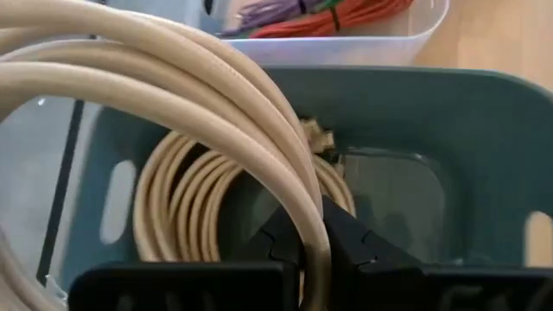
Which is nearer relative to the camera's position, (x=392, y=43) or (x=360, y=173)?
(x=392, y=43)

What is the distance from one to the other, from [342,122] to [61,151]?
1.166ft

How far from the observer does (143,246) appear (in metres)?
0.207

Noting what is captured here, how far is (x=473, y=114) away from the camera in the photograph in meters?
0.164

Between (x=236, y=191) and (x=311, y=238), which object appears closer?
(x=311, y=238)

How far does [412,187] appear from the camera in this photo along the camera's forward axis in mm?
241

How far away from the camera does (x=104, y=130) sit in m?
0.195

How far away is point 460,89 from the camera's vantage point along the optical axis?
0.148 meters

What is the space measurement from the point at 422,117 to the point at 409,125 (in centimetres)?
1.6

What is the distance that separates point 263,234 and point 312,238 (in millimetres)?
13

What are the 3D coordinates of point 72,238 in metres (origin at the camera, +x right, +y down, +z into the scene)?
(-0.136, 0.052, 0.182)

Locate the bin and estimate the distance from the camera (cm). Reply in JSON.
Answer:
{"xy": [484, 155], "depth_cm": 18.6}

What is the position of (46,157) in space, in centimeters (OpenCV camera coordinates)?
(-30.3, -0.1, 36.0)

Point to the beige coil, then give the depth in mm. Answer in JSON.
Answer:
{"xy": [313, 264], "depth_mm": 75}

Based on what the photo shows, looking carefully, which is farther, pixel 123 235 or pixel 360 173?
pixel 360 173

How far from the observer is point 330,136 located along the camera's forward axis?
232mm

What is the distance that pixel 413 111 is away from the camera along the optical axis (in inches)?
7.19

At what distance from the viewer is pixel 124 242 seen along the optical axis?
0.695ft

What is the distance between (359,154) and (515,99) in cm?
12.9
